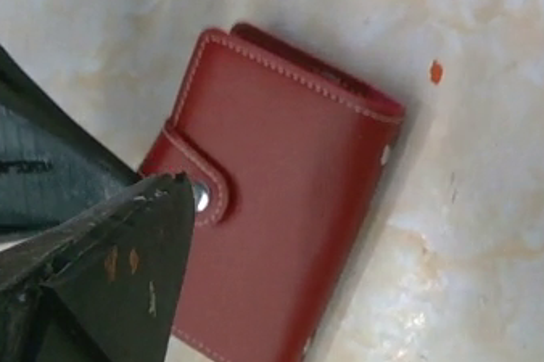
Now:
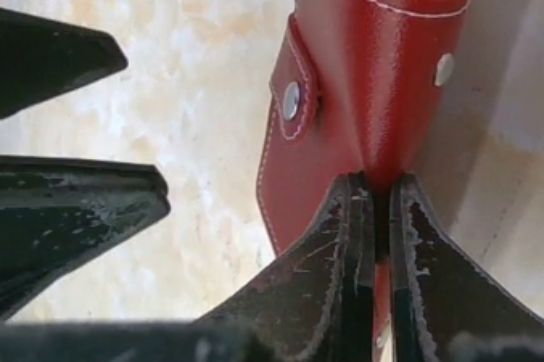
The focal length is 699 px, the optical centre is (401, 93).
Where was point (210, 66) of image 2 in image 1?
hidden
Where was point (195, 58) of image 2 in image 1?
hidden
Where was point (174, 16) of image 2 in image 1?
hidden
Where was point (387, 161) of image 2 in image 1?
moved
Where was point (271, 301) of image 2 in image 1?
on the gripper
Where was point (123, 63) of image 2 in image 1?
moved
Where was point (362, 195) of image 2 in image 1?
on the gripper
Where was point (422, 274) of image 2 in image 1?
on the gripper
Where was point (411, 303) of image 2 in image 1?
on the gripper
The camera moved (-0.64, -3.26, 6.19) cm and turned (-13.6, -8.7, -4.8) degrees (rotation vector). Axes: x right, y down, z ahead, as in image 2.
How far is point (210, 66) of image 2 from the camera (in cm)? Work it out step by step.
Same point in image 1: hidden, so can't triangulate
Depth ≈ 26.3 cm
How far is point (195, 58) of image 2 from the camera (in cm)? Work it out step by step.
Same point in image 1: hidden, so can't triangulate
Depth ≈ 26.9 cm
